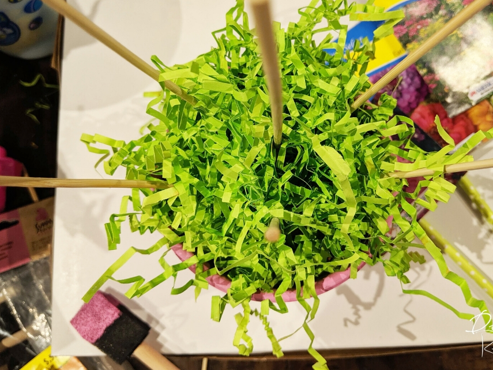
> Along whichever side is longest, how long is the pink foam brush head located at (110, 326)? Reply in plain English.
Around 4.7 cm long.
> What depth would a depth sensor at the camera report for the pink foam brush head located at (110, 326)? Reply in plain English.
Somewhere near 30.5 cm.
